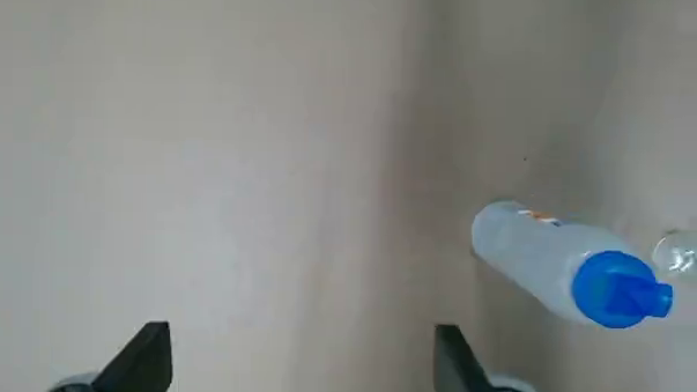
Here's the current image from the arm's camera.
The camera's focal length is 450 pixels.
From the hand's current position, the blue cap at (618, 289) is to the right.
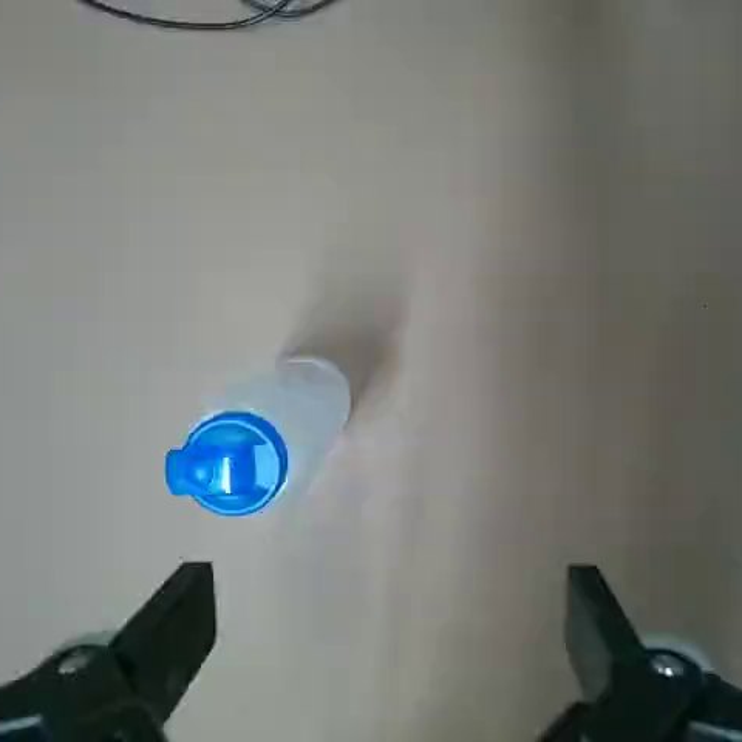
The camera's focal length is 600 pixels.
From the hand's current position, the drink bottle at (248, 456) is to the left.
